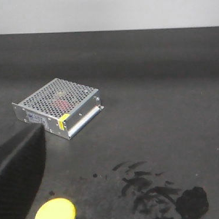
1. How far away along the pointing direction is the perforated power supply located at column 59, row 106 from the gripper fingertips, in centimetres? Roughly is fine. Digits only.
35
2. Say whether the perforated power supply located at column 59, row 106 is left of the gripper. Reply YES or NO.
YES
